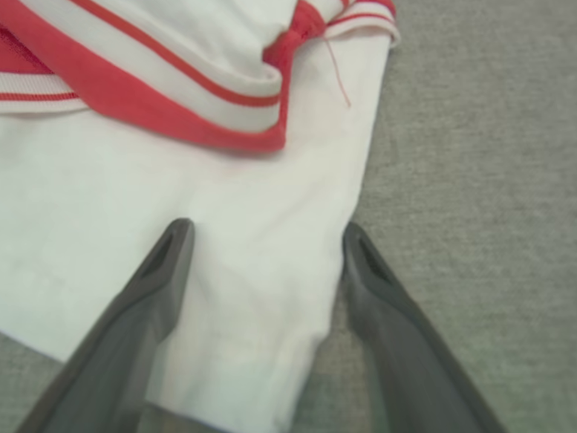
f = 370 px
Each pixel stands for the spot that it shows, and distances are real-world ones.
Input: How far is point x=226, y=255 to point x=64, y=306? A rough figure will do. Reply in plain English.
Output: Estimated: 4 cm.
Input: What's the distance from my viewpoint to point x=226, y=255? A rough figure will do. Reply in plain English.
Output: The camera is 10 cm from point x=226, y=255.
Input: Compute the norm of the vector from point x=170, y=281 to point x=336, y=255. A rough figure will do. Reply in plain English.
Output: Somewhere around 4 cm.
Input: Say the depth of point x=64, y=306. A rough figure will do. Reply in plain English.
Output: Roughly 9 cm.
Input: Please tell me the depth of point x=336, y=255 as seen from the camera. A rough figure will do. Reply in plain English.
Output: About 9 cm.
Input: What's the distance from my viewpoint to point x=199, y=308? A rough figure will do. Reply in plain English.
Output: Close to 9 cm.
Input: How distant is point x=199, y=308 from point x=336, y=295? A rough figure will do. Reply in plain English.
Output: I get 3 cm.
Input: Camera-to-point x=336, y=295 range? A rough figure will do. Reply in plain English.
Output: 9 cm.
